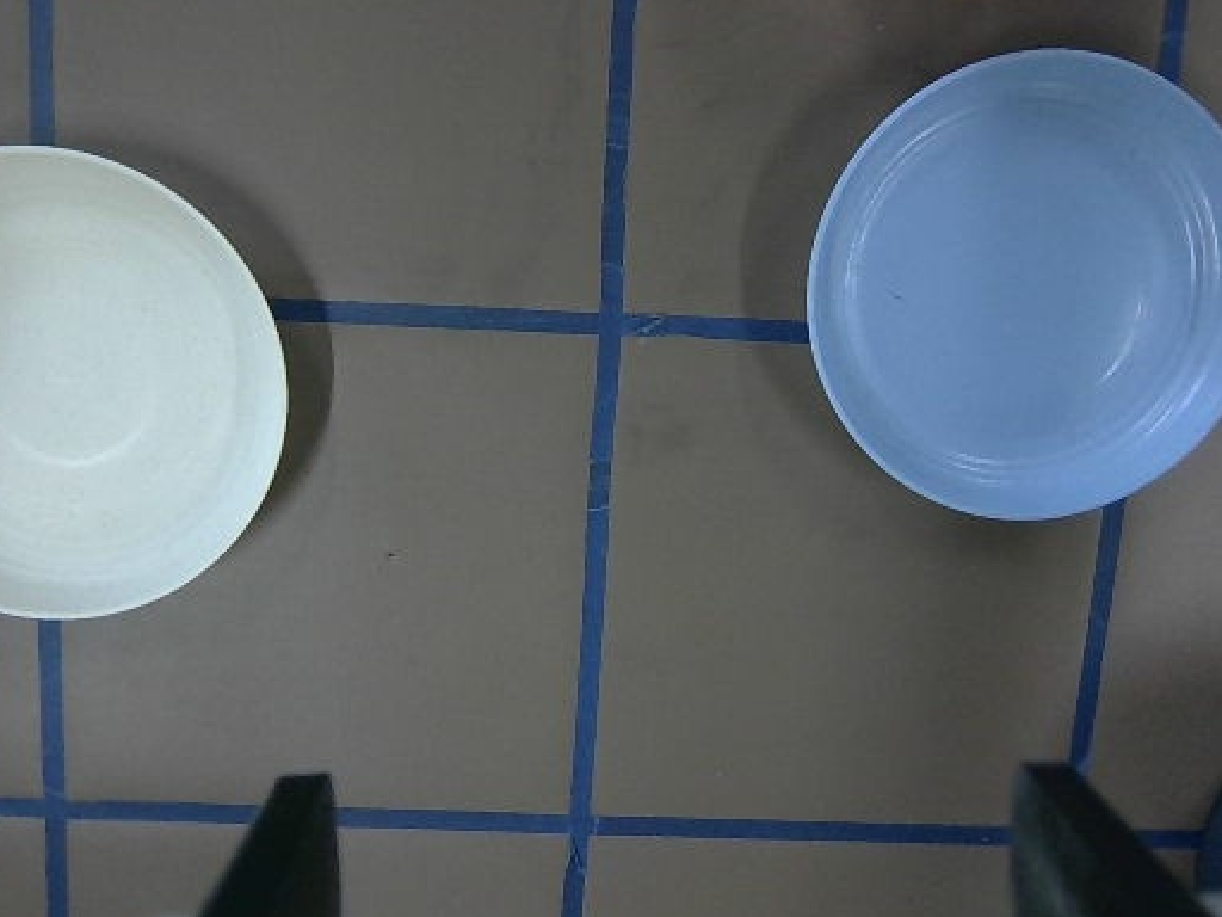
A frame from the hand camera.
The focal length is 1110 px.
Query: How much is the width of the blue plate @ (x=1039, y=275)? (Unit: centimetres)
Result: 19.8 cm
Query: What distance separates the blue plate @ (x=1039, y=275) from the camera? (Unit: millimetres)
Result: 491 mm
